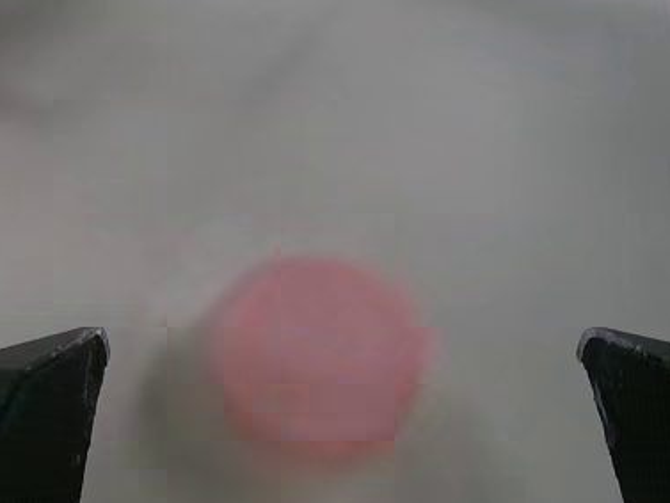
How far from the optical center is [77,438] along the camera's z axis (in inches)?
3.34

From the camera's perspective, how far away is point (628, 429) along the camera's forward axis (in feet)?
0.302

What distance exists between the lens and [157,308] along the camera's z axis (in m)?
0.173

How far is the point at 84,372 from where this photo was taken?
0.089 meters
